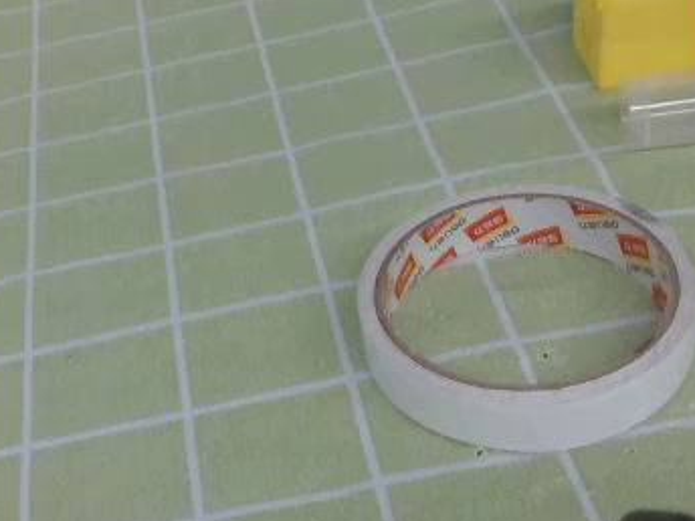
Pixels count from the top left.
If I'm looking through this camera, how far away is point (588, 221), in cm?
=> Point (588, 221) is at a depth of 41.4 centimeters.
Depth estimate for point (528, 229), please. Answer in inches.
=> The distance between the lens and point (528, 229) is 16.7 inches.
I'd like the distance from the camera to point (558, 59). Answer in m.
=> The distance from the camera to point (558, 59) is 0.527 meters.
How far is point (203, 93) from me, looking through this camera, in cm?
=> The distance between the lens and point (203, 93) is 54.1 centimeters.
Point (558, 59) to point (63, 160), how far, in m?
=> Point (558, 59) and point (63, 160) are 0.212 meters apart.
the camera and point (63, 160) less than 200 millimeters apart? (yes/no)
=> No.
